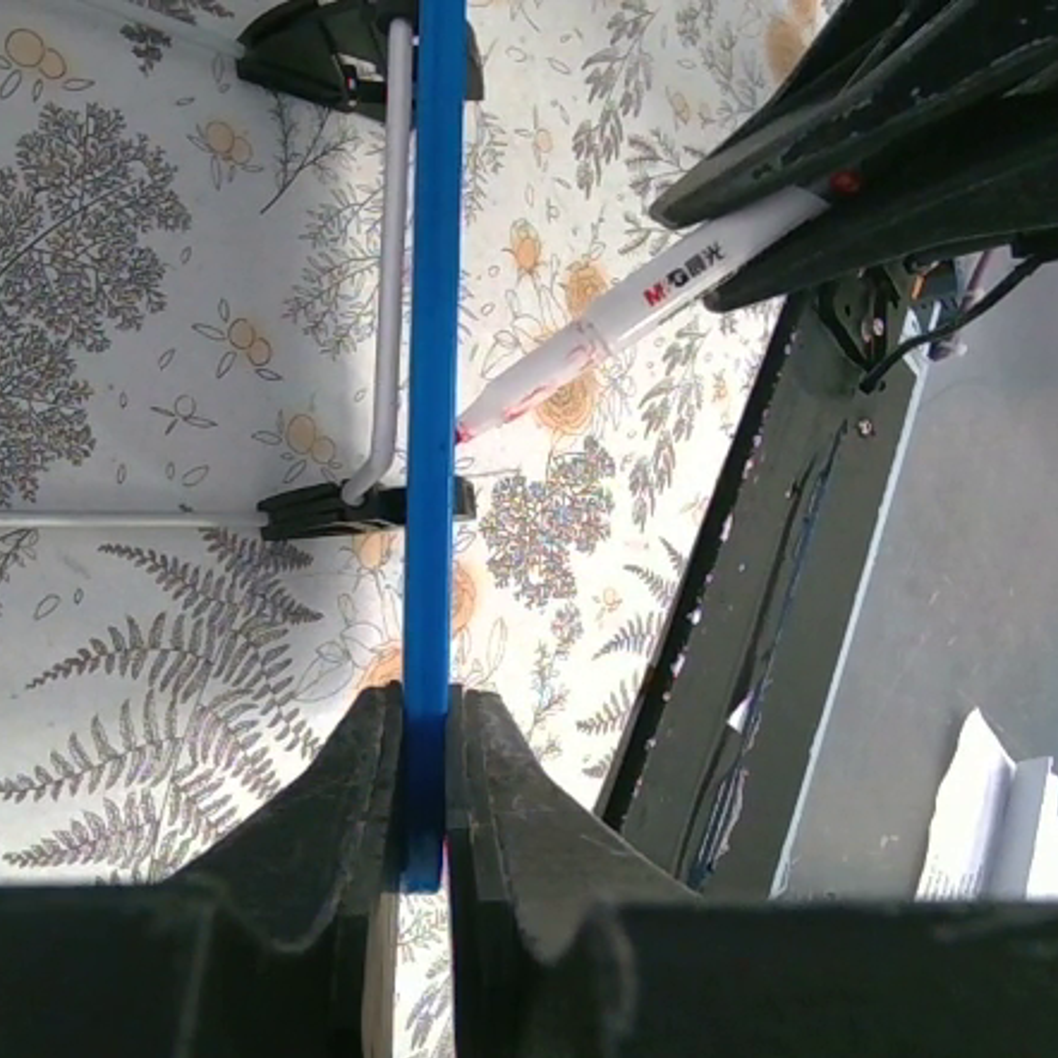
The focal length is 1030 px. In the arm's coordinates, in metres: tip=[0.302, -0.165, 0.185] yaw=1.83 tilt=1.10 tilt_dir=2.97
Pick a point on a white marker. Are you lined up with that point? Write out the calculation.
White marker: pixel (628, 312)
Spot straight below the gripper: (37, 686)
Offset right in the image: about 0.038 m
Offset up in the image: about 0.068 m
Image right, in the arm's axes = (cos(yaw), sin(yaw)) = (cos(1.83), sin(1.83)) = (-0.256, 0.967)
Image up, in the arm's axes = (-sin(yaw), cos(yaw)) = (-0.967, -0.256)
Move = offset right * image right + offset up * image up = 0.038 * (-0.256, 0.967) + 0.068 * (-0.967, -0.256) = (-0.075, 0.019) m
Goal = tip + move = (0.302, -0.165) + (-0.075, 0.019) = (0.227, -0.146) m
Length of the move = sqrt((-0.075)^2 + 0.019^2) = 0.077 m
Lined up (within 0.02 m)? 0.077 >= 0.02, so no
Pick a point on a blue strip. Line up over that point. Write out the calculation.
Blue strip: pixel (436, 166)
Spot straight below the gripper: (37, 686)
Offset right in the image: about -0.016 m (measured parallel to the ground, though from here the point appears right of the landing spot)
Offset up in the image: about 0.071 m
Image right, in the arm's axes = (cos(yaw), sin(yaw)) = (cos(1.83), sin(1.83)) = (-0.256, 0.967)
Image up, in the arm's axes = (-sin(yaw), cos(yaw)) = (-0.967, -0.256)
Move = offset right * image right + offset up * image up = -0.016 * (-0.256, 0.967) + 0.071 * (-0.967, -0.256) = (-0.065, -0.034) m
Goal = tip + move = (0.302, -0.165) + (-0.065, -0.034) = (0.237, -0.199) m
Length of the move = sqrt((-0.065)^2 + (-0.034)^2) = 0.073 m
Lined up already (within 0.02 m)? 0.073 >= 0.02, so no
